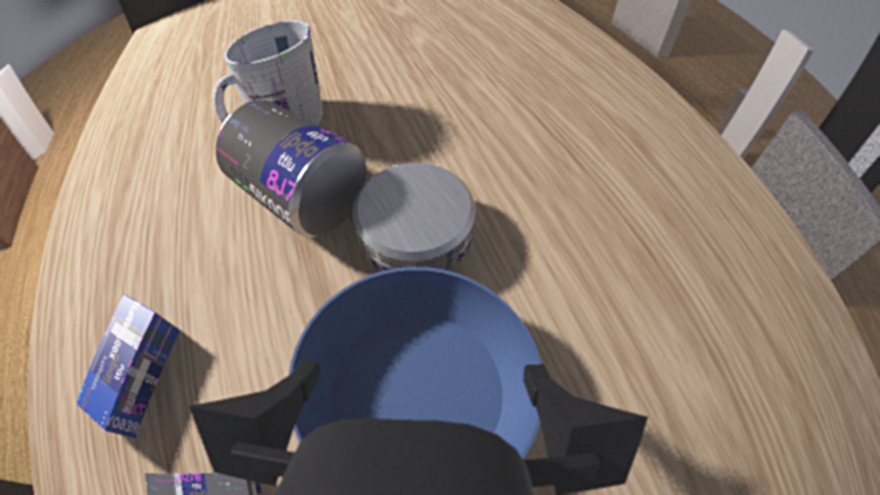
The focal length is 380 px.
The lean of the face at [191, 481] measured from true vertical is 89 deg.
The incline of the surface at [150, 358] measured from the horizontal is 90 deg.
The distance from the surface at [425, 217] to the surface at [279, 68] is 7.0 in.
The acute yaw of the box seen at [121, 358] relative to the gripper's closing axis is 75 deg.
